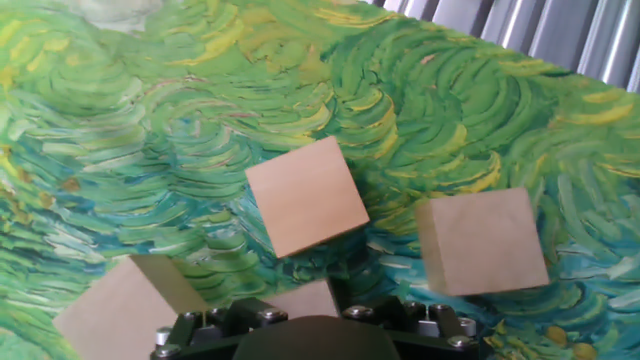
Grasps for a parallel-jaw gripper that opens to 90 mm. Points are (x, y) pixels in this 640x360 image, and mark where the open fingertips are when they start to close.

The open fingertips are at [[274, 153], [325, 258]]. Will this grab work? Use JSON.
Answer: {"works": true}

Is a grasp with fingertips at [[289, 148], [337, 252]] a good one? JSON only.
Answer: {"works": true}

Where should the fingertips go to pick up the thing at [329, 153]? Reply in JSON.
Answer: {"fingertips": [[251, 224], [364, 178]]}

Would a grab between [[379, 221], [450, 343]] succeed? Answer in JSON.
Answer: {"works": false, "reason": "slips"}

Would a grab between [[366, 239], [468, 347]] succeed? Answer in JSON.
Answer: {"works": false, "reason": "slips"}

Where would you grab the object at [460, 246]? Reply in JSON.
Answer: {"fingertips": [[452, 179], [492, 310]]}

